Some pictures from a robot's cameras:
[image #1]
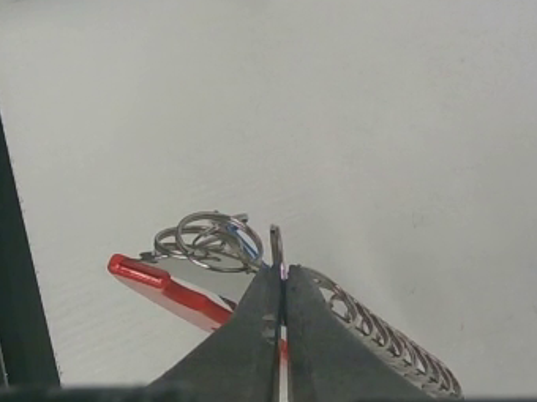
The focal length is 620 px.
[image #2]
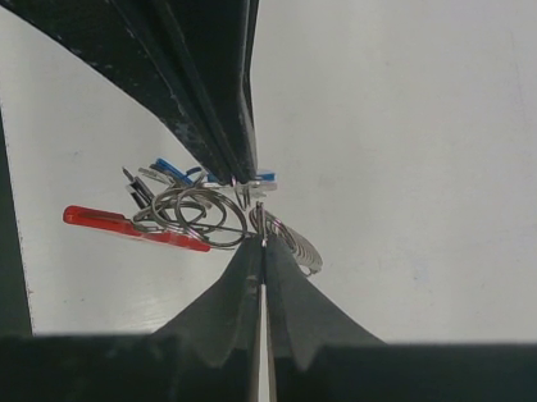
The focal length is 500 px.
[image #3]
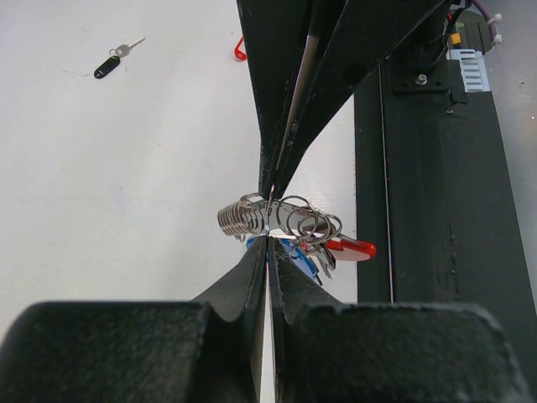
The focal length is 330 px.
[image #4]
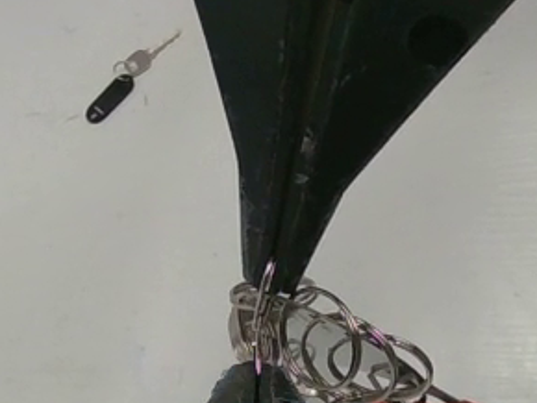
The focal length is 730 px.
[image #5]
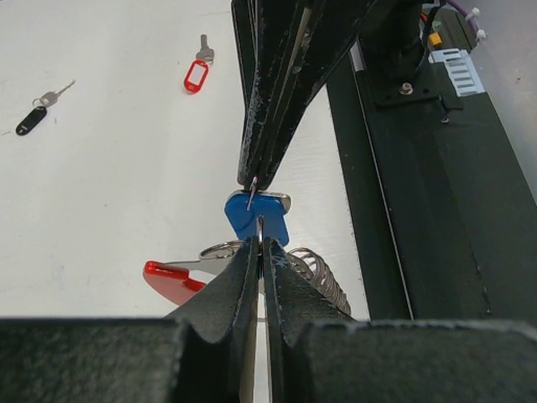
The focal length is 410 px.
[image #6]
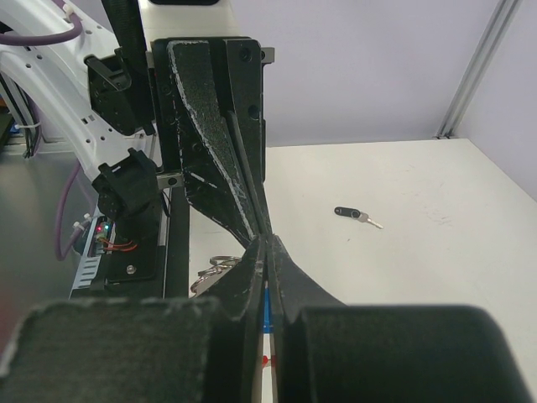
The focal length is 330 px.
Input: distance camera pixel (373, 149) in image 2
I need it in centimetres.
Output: 41.9 cm
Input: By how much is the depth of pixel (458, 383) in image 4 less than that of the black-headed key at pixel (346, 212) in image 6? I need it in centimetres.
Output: 23.4 cm
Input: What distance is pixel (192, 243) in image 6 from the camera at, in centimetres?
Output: 54.2 cm
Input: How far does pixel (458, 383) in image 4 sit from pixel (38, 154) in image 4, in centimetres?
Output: 38.1 cm
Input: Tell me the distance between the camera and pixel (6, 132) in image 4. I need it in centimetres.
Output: 62.0 cm
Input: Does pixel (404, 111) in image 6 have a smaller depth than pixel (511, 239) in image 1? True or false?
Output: false
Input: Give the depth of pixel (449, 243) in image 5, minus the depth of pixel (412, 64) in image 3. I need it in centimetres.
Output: -5.8 cm
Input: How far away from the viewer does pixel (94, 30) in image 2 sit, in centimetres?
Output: 8.4 cm
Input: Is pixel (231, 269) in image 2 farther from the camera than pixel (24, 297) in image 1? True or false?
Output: false
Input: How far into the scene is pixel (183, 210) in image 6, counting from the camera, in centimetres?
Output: 59.8 cm
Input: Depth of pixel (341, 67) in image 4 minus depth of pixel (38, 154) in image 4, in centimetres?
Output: -48.3 cm
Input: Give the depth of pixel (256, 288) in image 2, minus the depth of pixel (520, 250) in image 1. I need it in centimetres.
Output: -25.1 cm
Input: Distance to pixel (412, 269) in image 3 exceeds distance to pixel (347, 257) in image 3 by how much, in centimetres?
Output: 14.1 cm
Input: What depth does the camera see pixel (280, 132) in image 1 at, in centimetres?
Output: 39.7 cm
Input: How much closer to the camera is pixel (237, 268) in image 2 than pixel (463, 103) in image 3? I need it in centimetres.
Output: 28.8 cm
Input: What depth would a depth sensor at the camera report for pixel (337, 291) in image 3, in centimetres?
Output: 34.5 cm
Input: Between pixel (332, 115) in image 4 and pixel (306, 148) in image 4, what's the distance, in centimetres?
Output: 1.2 cm
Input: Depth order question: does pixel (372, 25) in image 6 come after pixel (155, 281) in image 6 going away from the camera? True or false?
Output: true
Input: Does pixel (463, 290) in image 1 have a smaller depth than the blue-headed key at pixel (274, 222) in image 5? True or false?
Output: false
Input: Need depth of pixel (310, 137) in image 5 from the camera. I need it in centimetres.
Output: 45.1 cm
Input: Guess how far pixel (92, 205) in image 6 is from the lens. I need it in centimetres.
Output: 59.2 cm
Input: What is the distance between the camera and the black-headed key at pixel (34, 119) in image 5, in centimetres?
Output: 52.1 cm
